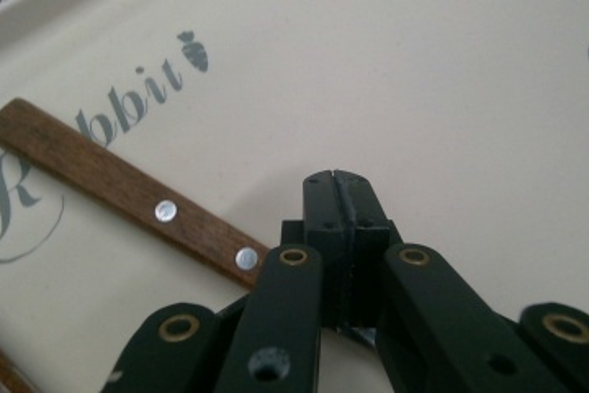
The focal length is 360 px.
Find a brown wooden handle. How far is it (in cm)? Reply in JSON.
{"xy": [22, 128], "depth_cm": 11.0}
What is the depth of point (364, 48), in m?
0.15
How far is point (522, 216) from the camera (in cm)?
13.0
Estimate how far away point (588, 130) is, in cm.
14.8
